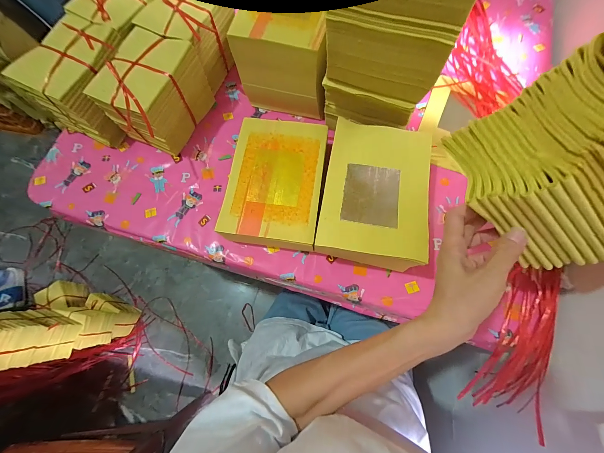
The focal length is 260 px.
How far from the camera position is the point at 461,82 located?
557 millimetres

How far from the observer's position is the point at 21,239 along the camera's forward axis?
52.93 inches

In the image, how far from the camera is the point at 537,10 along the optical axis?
2.032 feet

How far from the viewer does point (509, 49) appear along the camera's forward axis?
23.09 inches

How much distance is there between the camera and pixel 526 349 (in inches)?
15.73

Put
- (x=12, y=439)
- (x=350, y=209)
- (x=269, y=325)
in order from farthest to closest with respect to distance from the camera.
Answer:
(x=12, y=439), (x=269, y=325), (x=350, y=209)

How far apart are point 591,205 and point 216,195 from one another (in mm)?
502

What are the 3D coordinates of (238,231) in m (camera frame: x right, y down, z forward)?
(-0.103, 0.007, 0.418)

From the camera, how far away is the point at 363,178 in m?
0.42

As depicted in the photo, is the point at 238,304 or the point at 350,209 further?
the point at 238,304

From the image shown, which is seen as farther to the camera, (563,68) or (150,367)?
(150,367)

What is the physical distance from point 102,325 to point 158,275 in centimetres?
28.5

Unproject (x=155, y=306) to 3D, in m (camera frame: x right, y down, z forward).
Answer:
(-0.665, 0.363, 1.165)

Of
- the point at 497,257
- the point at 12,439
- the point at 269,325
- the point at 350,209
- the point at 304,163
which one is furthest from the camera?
the point at 12,439

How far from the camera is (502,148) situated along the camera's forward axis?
246 millimetres

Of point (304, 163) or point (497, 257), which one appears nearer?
point (497, 257)

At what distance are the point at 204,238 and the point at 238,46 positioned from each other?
0.34 metres

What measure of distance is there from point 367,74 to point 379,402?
497mm

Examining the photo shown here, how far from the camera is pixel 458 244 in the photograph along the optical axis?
25.5 cm

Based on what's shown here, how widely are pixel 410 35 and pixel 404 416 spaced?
53.9 centimetres

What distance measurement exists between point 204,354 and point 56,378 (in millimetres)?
524

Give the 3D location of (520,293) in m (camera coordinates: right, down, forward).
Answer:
(0.357, 0.109, 0.418)

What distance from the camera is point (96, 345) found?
991 mm
